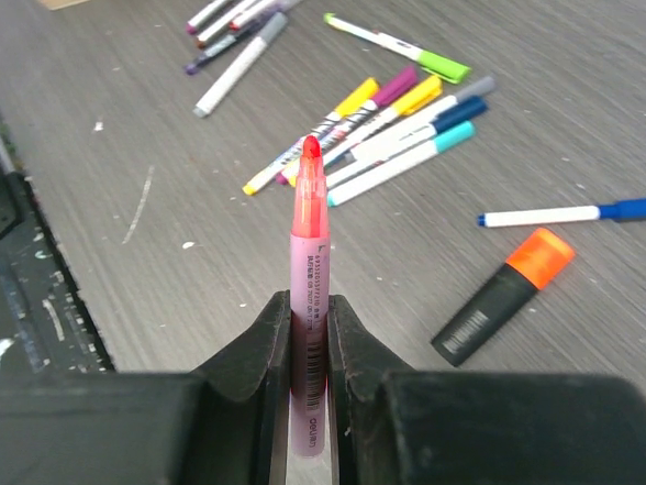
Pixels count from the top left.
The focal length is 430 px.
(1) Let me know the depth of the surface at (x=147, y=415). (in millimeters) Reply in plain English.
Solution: In this image, the depth of the surface at (x=147, y=415) is roughly 32 millimeters.
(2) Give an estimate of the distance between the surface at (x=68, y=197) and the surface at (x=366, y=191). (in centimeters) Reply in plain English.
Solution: The surface at (x=68, y=197) and the surface at (x=366, y=191) sit about 32 centimeters from each other.
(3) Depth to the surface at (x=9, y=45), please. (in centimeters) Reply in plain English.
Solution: In camera coordinates, the surface at (x=9, y=45) has a depth of 55 centimeters.
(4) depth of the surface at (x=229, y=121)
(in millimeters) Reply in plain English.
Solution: The camera is separated from the surface at (x=229, y=121) by 401 millimeters.
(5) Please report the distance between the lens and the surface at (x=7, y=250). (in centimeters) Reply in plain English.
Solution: The surface at (x=7, y=250) is at a depth of 45 centimeters.
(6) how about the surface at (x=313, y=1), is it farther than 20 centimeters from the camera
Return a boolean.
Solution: true
